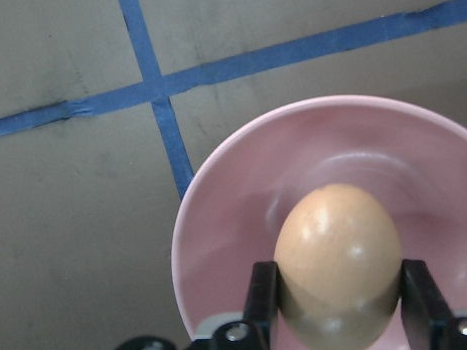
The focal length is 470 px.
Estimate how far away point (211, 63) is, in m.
0.22
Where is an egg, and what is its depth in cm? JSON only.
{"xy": [337, 251], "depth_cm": 14.5}
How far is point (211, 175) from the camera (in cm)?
16.8
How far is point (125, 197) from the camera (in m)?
0.24
